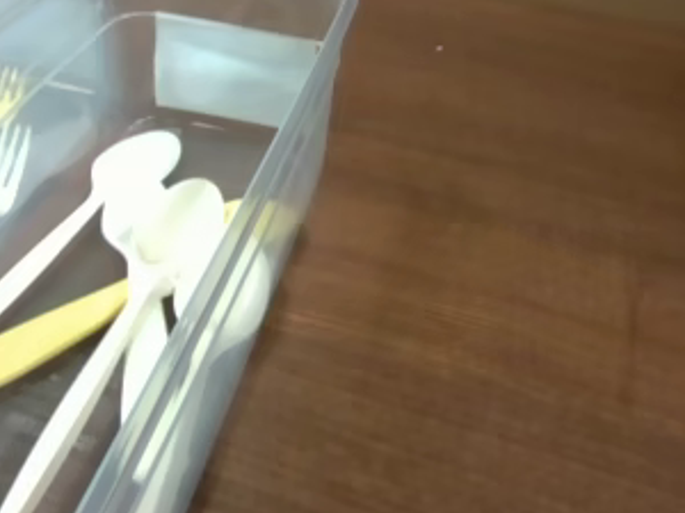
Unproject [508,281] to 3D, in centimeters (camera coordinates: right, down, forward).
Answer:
(7.7, 1.1, 34.7)

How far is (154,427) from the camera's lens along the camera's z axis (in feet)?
0.606

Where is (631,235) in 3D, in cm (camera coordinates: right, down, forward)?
(14.7, -1.1, 37.7)

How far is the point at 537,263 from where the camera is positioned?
0.358 metres

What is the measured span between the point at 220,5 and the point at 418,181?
139 millimetres

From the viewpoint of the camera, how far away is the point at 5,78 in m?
0.331

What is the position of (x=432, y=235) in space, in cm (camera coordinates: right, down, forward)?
(4.5, -1.1, 36.7)

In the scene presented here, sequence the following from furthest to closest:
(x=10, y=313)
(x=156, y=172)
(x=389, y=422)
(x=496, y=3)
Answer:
(x=496, y=3)
(x=156, y=172)
(x=10, y=313)
(x=389, y=422)

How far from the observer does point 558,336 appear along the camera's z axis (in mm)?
326

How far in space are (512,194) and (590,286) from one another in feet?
0.230

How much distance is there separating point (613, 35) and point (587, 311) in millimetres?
301

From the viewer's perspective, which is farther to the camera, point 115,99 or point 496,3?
point 496,3

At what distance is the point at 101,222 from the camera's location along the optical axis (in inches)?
13.74

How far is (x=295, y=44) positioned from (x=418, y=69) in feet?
0.447

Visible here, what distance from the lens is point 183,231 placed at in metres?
0.321

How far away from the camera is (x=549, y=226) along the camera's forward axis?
1.242 ft

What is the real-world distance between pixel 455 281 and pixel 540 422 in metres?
0.078

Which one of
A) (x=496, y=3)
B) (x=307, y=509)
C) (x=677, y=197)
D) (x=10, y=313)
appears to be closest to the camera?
(x=307, y=509)

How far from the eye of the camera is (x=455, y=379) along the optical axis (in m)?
0.304

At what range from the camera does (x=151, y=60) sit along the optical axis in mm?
399

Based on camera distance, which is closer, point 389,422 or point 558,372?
point 389,422

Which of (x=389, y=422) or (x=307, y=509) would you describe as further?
(x=389, y=422)

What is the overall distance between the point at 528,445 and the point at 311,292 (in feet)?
0.364
